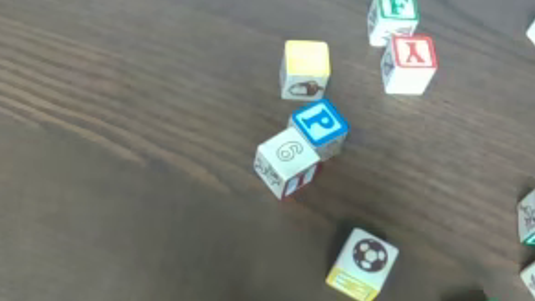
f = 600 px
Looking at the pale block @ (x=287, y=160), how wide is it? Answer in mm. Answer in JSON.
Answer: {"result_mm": 39}
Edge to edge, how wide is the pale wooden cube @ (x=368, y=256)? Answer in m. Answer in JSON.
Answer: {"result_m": 0.029}
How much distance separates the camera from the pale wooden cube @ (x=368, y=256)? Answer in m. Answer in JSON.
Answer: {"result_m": 0.356}
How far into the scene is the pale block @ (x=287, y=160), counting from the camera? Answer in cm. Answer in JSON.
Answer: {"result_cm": 38.0}
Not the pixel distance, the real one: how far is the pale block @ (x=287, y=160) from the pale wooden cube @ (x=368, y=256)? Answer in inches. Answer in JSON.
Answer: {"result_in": 3.1}
